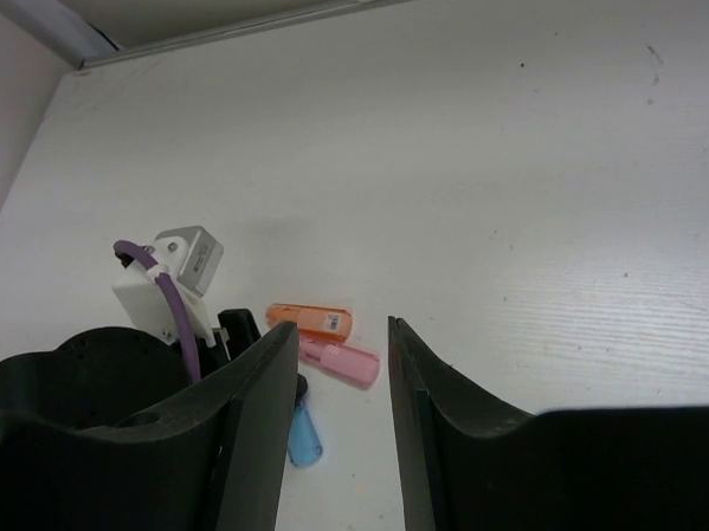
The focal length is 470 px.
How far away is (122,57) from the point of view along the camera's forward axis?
2.350 feet

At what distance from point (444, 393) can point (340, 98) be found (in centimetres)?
47.4

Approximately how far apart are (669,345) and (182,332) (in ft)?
1.017

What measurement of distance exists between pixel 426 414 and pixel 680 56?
44.9cm

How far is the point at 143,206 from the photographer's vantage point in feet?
1.866

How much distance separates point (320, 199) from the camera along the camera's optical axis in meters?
0.470

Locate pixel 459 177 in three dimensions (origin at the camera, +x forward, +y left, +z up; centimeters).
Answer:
(41.9, -9.4, 7.9)

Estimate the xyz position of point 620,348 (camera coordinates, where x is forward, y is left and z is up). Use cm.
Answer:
(32.2, -18.6, -5.8)

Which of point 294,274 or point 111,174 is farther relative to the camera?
point 111,174

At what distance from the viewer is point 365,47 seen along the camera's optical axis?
52.7cm

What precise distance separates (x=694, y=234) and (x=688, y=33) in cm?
18.6

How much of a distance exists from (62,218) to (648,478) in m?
0.723

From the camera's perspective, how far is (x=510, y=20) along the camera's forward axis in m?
0.463

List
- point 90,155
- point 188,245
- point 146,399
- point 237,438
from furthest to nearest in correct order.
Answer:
1. point 90,155
2. point 188,245
3. point 146,399
4. point 237,438

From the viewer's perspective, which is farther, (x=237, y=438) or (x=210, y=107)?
(x=210, y=107)

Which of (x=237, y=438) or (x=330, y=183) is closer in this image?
(x=237, y=438)

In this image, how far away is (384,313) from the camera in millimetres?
399

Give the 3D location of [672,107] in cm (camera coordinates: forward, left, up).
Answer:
(37.0, -25.6, 12.7)

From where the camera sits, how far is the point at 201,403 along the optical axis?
0.270 feet

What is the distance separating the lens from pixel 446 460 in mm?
49

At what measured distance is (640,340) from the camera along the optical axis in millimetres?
319

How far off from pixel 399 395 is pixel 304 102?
18.93 inches

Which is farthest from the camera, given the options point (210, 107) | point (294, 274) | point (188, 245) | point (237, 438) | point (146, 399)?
point (210, 107)
